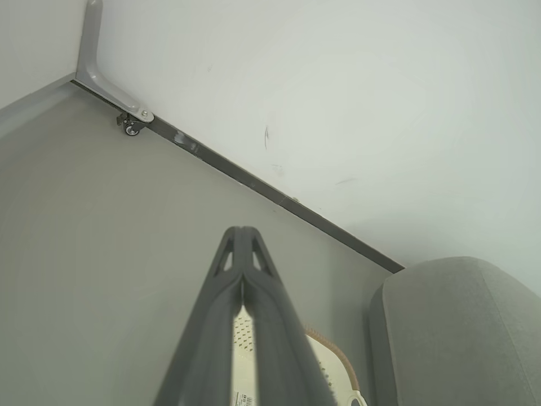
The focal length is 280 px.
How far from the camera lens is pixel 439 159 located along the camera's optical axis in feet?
2.305

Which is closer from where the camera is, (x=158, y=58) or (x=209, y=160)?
(x=158, y=58)

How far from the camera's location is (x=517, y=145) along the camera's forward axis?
0.650 metres

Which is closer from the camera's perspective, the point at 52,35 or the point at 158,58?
the point at 52,35

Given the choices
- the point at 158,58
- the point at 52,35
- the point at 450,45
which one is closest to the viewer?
the point at 52,35

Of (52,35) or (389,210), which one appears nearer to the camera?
(52,35)

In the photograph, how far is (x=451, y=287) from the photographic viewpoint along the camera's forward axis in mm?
588

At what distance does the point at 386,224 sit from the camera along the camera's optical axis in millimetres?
865

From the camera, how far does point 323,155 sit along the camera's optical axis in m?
0.740

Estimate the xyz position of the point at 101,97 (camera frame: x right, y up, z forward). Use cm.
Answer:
(-45.0, 28.2, 69.1)

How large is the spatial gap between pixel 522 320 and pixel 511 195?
0.370 meters

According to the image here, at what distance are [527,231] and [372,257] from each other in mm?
419

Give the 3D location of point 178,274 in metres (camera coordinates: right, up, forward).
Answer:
(-0.186, -0.146, 0.551)

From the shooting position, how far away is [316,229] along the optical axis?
0.905 metres

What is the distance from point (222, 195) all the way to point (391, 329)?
0.515 meters

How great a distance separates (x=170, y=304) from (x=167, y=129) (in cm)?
47.2

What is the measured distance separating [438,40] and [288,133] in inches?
13.97

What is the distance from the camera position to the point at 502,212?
2.538ft

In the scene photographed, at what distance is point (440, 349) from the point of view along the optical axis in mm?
532

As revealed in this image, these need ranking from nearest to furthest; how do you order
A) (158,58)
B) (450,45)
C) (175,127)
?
(450,45)
(158,58)
(175,127)

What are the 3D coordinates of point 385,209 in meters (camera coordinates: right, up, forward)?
(0.329, -0.019, 0.830)

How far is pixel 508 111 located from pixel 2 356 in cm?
99.1

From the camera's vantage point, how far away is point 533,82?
55.9 centimetres
